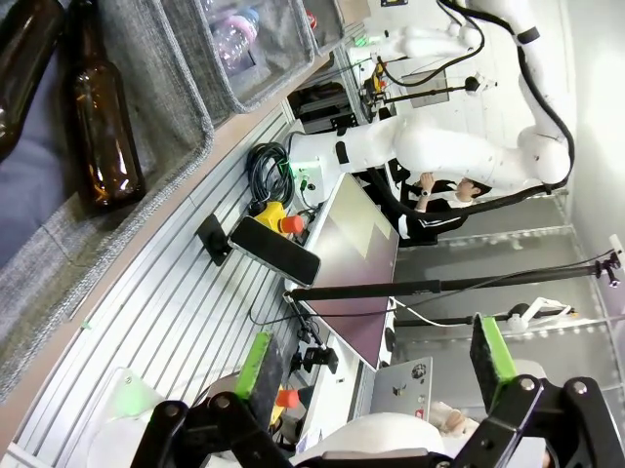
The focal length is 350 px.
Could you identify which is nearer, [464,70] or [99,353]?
[99,353]

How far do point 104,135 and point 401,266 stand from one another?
3.41 m

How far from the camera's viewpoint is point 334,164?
86.7cm

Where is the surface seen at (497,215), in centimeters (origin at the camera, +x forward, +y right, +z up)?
(337.8, 193.9, 24.9)

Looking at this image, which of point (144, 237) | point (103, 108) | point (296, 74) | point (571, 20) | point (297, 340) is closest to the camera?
point (103, 108)

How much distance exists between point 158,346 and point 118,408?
0.12 metres

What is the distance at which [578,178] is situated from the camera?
2726 millimetres

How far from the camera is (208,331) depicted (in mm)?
576

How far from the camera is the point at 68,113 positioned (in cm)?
22.5

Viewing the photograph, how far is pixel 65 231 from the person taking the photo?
0.22 m

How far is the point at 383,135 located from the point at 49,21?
0.74 metres

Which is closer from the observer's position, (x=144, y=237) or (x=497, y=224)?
(x=144, y=237)

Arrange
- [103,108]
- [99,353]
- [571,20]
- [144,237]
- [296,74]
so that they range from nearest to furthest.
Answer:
1. [103,108]
2. [144,237]
3. [99,353]
4. [296,74]
5. [571,20]

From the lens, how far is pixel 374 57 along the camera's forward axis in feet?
5.55

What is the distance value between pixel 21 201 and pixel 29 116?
0.217ft

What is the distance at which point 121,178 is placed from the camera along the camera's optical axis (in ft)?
0.75

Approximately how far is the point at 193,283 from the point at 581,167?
3.52 m

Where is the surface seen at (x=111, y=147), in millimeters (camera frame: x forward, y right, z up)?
(223, -146, 67)

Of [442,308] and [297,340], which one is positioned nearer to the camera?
[297,340]

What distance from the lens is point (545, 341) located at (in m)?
2.30

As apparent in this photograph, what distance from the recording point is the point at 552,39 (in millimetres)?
2184

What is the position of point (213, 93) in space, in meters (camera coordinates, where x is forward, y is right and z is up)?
(0.311, -0.095, 0.140)

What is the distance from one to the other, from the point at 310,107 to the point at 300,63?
1.88m
